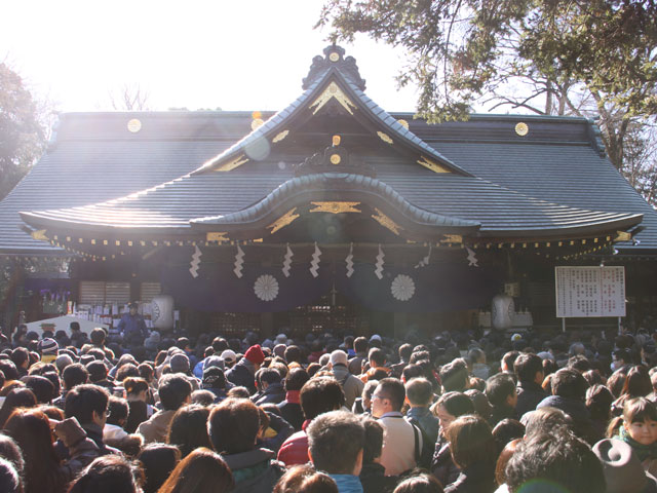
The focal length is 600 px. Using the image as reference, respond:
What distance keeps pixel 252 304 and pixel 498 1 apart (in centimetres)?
678

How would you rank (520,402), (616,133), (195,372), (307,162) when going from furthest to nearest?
(616,133) → (307,162) → (195,372) → (520,402)

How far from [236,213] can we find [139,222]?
6.27 ft

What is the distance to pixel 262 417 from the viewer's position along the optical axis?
345 centimetres

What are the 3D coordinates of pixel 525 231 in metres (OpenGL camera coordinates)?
(3.53, 0.27, -10.73)

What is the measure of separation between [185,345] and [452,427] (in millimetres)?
6359

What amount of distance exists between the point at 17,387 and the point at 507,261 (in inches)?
386

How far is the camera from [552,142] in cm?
1784

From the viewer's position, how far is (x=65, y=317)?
11469 millimetres

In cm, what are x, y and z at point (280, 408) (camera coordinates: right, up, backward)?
(-34, -117, -431)

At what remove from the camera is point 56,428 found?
3.07m

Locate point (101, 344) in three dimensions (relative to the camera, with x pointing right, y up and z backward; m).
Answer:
(-3.21, -1.39, -8.45)

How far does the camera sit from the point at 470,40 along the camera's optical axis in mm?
7516

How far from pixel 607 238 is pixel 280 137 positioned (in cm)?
695

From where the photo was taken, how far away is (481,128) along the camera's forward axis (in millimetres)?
17672

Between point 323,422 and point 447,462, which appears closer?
point 323,422

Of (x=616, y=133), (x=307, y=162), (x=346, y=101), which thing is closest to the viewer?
(x=307, y=162)

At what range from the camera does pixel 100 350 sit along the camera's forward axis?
658 centimetres

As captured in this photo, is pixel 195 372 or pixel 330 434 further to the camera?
pixel 195 372

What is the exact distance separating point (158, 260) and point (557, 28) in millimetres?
8148

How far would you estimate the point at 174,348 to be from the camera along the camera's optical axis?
6.85 metres

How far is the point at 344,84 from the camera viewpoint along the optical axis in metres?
13.0

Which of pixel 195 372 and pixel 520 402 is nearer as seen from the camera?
pixel 520 402
